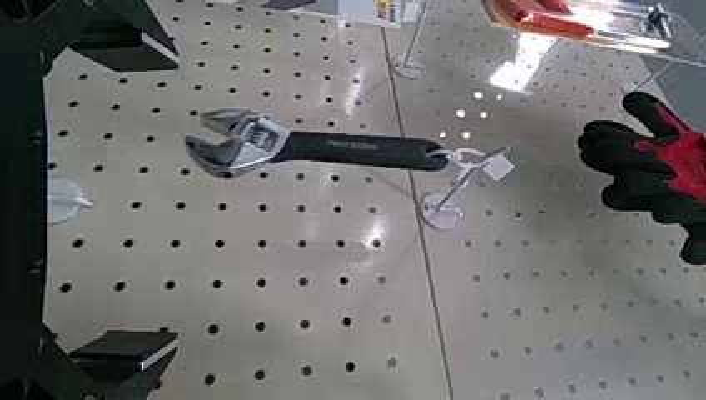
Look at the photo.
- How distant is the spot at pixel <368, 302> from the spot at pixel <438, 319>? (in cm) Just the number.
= 5.4
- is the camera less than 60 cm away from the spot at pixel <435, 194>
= Yes.
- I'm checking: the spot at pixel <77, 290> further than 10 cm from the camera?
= Yes.
